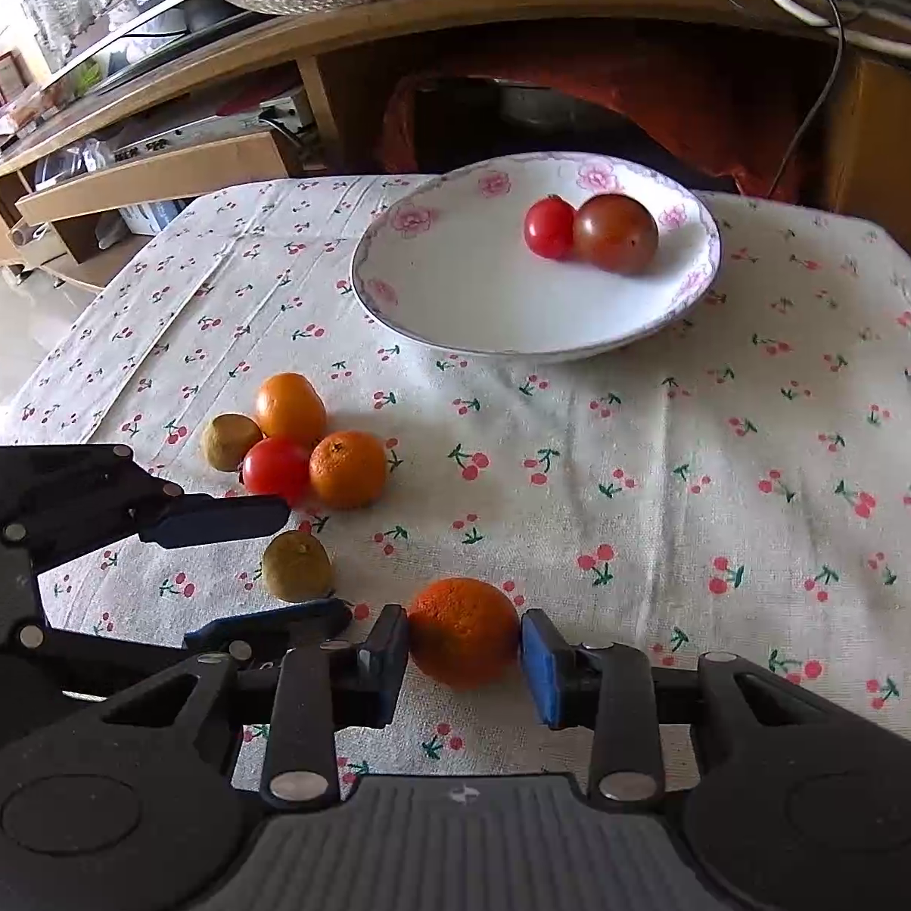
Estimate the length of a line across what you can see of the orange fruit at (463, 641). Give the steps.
Real size: about 2.8 cm
Endpoints: (463, 578), (463, 688)
Apparent size = 688 - 578 = 110 px
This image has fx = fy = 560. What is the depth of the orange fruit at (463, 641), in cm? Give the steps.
Distance = focal length * real size / apparent size = 560 * 2.8 / 110 = 14.3 cm
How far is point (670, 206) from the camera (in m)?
0.26
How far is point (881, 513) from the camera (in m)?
0.18
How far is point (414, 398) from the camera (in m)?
0.25
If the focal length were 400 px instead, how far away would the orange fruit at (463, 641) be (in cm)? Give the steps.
Distance = focal length * real size / apparent size = 400 * 2.8 / 110 = 10.2 cm
